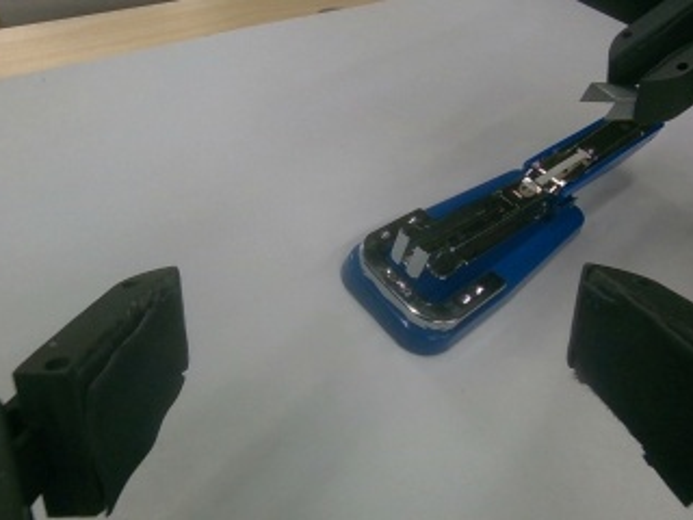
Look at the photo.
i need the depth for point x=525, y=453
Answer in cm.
16.8 cm

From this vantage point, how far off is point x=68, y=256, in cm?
18.4 cm

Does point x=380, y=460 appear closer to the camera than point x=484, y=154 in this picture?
yes

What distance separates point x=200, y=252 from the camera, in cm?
19.8 cm

